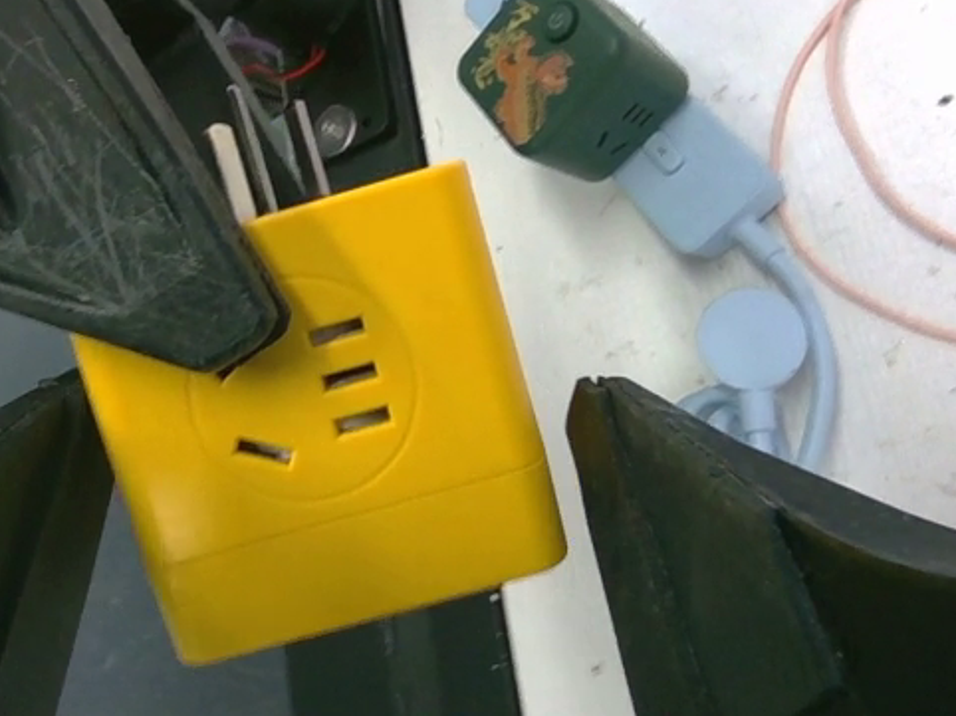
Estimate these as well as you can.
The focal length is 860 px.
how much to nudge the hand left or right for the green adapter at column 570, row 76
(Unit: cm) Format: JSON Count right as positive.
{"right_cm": 7.7}
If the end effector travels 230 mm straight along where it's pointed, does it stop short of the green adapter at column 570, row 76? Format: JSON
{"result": false}
